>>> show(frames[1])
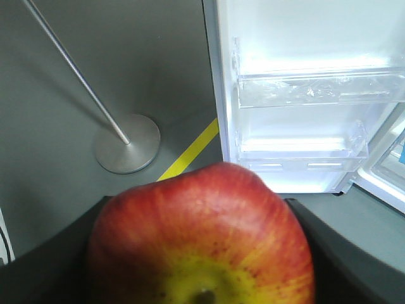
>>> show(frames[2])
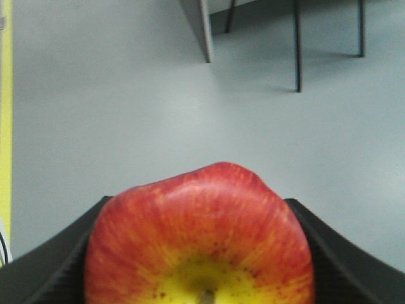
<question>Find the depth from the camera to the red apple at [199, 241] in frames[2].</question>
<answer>8.5 cm</answer>
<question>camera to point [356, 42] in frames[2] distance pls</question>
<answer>142.0 cm</answer>
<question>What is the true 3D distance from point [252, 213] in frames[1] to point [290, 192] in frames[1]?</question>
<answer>98.9 cm</answer>
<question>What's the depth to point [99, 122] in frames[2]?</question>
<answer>136.7 cm</answer>
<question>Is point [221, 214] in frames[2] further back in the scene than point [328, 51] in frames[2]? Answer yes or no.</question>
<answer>no</answer>
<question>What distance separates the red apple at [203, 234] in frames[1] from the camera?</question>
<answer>8.1 cm</answer>
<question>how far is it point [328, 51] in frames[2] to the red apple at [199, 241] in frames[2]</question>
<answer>150.3 cm</answer>
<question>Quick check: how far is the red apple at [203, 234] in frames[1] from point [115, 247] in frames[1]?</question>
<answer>2.3 cm</answer>
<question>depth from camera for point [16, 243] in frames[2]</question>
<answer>115.6 cm</answer>
